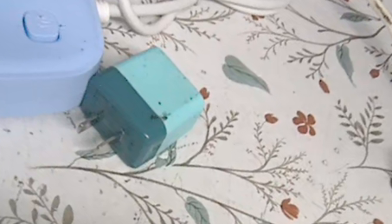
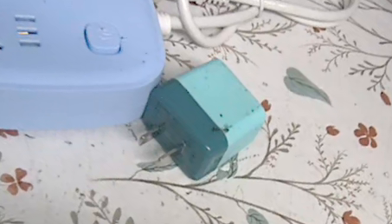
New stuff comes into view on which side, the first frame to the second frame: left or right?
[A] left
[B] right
A
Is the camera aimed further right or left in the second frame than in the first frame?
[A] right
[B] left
B
